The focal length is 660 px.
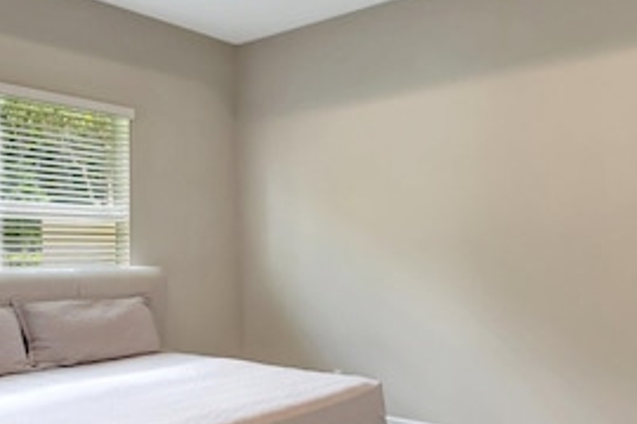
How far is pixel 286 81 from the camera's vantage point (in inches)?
197

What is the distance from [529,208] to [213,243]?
2473mm

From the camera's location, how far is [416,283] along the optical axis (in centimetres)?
420

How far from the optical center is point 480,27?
13.0 ft

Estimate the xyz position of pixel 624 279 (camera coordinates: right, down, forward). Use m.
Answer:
(1.59, 0.35, 3.34)

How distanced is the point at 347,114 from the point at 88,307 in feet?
6.87

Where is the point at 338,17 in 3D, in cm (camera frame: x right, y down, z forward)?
(15, -134, 470)

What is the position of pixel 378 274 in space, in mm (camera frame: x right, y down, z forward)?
(409, 425, 4396)

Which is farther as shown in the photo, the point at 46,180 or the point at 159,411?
the point at 46,180

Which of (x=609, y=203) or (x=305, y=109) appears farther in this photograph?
(x=305, y=109)

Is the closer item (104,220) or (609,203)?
(609,203)

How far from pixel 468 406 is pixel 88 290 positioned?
243 cm

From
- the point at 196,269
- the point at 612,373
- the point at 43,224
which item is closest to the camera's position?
the point at 612,373

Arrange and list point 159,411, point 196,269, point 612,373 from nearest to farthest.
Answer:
point 159,411 → point 612,373 → point 196,269

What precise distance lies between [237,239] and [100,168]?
1.22 metres

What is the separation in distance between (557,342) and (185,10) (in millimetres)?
3207

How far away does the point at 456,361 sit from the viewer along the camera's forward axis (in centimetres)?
396

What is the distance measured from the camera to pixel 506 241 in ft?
12.4

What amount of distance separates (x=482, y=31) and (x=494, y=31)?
3.1 inches

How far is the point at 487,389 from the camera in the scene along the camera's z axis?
3810mm

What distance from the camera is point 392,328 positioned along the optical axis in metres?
4.30

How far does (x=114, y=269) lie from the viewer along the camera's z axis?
436cm

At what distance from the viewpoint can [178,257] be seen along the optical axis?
16.1ft
